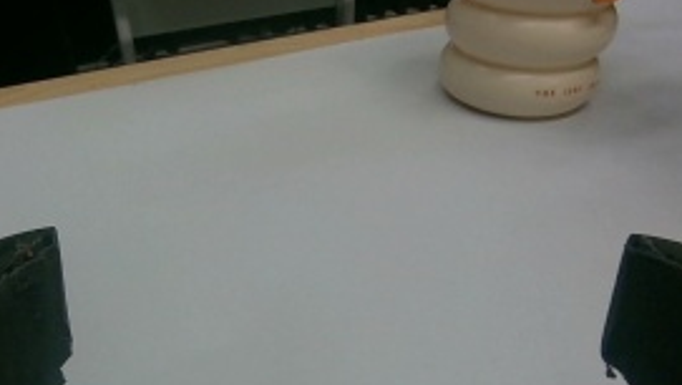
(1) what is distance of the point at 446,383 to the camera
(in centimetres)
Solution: 19.3 cm
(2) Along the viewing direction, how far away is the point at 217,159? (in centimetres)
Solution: 31.7 cm
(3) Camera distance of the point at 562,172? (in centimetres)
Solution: 31.5 cm
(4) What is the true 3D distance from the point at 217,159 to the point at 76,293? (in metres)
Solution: 0.120 m
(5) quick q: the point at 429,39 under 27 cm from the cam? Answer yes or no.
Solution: no
